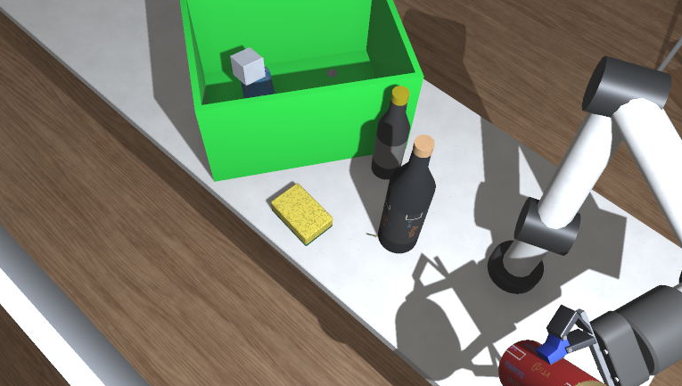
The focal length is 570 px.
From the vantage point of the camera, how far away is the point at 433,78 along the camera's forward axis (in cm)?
219.1

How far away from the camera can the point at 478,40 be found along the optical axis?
230.7 cm

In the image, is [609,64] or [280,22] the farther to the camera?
[280,22]

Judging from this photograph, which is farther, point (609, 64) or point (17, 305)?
point (609, 64)

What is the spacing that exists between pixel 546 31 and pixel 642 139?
6.004ft

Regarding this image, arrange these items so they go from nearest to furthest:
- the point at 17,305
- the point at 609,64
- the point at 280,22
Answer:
the point at 17,305 < the point at 609,64 < the point at 280,22

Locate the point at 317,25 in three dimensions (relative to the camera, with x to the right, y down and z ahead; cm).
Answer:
(-5.0, -36.2, 123.6)

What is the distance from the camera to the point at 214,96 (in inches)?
48.97

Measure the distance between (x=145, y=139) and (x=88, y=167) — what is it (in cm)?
20.9

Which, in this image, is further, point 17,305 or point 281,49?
point 281,49

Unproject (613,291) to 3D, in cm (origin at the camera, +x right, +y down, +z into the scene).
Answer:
(50.0, 18.1, 105.4)

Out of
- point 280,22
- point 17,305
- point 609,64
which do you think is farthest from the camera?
point 280,22

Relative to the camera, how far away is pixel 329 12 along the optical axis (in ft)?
3.976

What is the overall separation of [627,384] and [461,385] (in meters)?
0.390

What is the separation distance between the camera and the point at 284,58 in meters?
1.297

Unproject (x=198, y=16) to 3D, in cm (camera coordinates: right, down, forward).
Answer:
(-28.6, -35.3, 114.1)

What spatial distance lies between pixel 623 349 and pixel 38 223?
1.744 m

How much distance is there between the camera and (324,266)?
3.458 feet

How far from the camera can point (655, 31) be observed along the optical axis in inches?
93.60

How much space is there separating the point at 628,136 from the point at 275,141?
0.601 m

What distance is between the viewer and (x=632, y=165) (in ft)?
6.639

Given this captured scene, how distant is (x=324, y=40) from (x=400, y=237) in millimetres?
516

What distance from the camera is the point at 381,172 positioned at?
1.139 m
